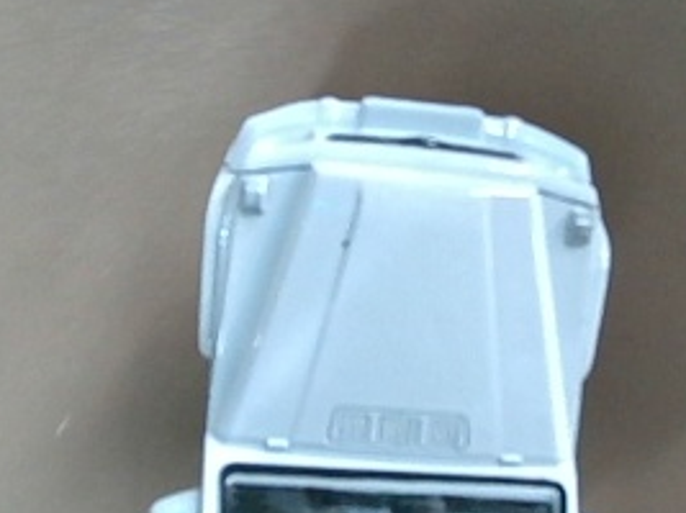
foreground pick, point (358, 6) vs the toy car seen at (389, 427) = The toy car seen at (389, 427).
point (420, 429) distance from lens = 5 in.
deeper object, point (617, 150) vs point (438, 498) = Point (617, 150).
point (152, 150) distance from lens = 7 in.
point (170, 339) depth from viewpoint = 8 in.
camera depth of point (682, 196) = 7 in.
